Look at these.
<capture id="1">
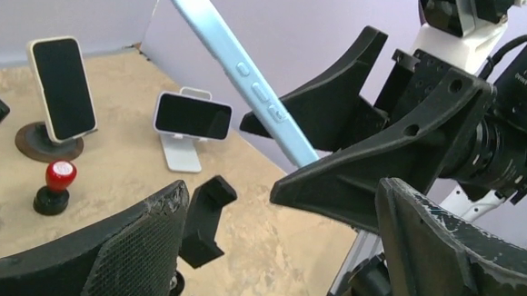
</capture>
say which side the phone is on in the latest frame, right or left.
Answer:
left
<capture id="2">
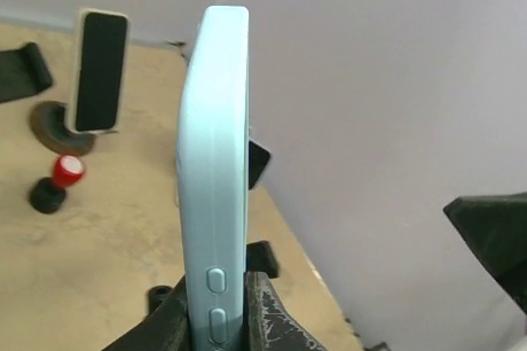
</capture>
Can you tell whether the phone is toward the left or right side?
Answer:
left
